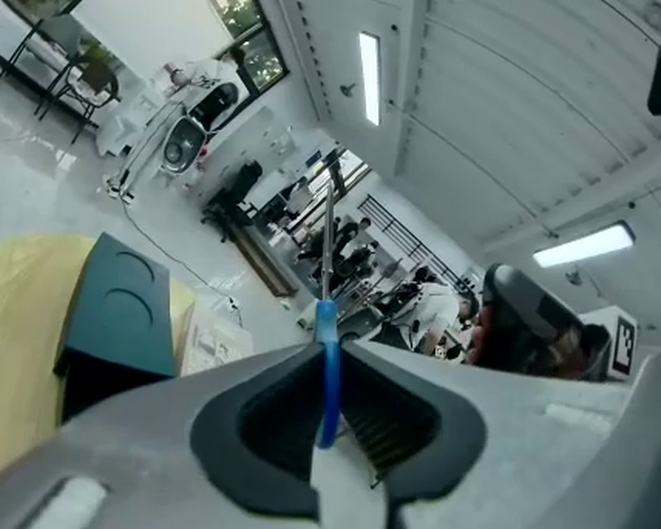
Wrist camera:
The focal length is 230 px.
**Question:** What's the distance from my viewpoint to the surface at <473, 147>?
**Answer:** 205.6 centimeters

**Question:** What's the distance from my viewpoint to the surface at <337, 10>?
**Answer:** 162.0 centimeters

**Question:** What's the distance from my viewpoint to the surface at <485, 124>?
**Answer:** 168.2 centimeters

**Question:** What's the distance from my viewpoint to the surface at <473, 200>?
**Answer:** 280.2 centimeters

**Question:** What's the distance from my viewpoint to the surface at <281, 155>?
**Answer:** 353.0 centimeters

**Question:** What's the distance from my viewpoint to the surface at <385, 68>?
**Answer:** 199.5 centimeters

